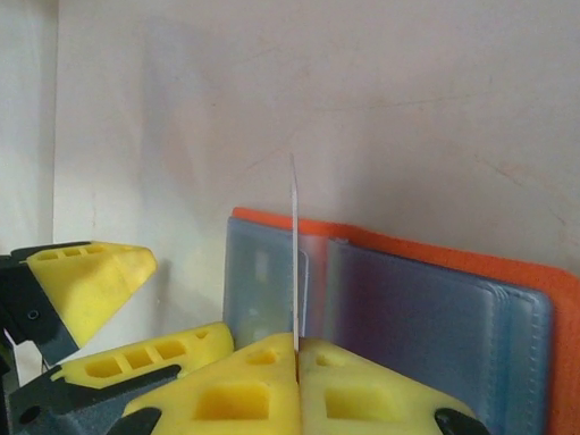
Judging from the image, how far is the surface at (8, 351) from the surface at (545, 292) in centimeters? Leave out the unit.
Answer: 20.7
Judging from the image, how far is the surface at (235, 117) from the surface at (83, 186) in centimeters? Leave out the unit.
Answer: 29.5
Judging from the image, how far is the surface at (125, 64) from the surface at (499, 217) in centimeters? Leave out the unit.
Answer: 30.6
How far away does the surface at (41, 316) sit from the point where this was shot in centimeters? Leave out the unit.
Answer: 23.0
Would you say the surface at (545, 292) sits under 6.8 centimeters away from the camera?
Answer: no
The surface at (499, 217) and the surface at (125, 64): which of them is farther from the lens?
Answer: surface at (125, 64)
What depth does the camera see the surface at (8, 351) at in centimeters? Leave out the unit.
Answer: 19.4
